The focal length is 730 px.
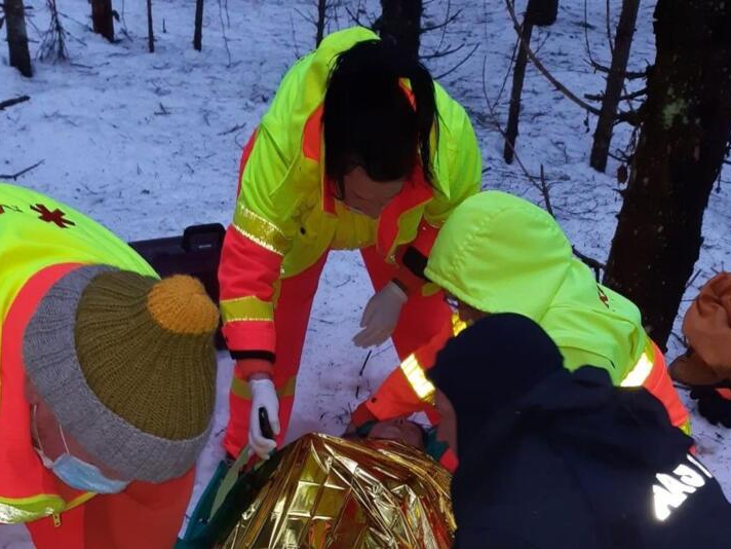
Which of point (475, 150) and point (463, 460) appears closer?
point (463, 460)

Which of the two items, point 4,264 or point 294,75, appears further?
point 294,75

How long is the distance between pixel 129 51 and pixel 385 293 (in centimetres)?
493

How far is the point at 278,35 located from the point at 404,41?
2.73m

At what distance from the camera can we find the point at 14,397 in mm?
1189

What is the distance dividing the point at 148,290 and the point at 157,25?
21.6 feet

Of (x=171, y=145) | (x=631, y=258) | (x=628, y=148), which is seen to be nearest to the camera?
(x=631, y=258)

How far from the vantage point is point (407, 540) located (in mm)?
1958

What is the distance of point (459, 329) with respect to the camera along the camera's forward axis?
2082 millimetres

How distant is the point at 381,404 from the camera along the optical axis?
7.01 ft

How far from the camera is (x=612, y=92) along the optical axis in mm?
4879

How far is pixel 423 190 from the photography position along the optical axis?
74.4 inches

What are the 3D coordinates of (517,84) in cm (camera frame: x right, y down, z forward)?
(105, -130, 507)

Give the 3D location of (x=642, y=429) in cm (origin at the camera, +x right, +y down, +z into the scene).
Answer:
(44, 25, 118)

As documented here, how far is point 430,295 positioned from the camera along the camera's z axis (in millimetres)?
2405

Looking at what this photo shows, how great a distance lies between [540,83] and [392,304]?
5.18 meters

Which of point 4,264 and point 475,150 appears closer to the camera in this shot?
point 4,264

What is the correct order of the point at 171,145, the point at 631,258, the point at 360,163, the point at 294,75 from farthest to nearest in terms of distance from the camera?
the point at 171,145, the point at 631,258, the point at 294,75, the point at 360,163

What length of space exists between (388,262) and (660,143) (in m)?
1.01

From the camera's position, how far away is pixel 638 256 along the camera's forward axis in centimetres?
270

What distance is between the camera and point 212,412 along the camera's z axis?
47.3 inches

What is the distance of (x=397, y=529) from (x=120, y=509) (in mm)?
743

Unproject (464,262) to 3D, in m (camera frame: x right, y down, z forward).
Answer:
(0.23, -0.03, 1.74)
